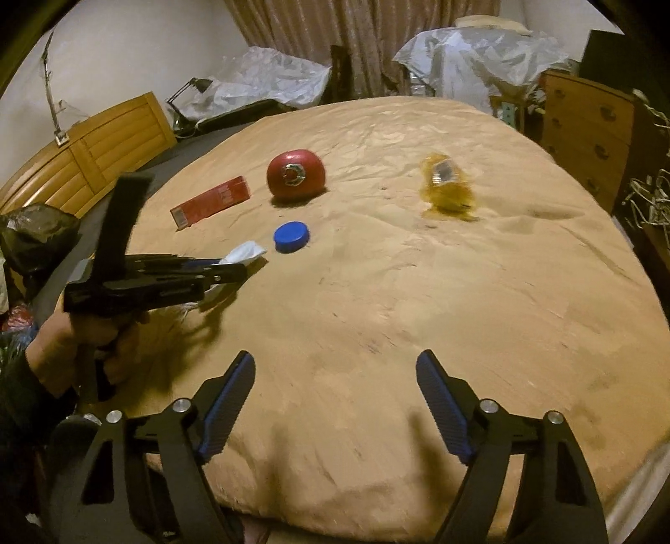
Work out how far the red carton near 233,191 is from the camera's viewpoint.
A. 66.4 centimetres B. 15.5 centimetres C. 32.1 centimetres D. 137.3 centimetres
C. 32.1 centimetres
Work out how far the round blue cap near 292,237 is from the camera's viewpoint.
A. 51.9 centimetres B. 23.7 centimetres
B. 23.7 centimetres
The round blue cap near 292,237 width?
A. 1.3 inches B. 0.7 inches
A. 1.3 inches
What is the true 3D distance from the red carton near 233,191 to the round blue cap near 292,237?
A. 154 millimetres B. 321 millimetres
A. 154 millimetres
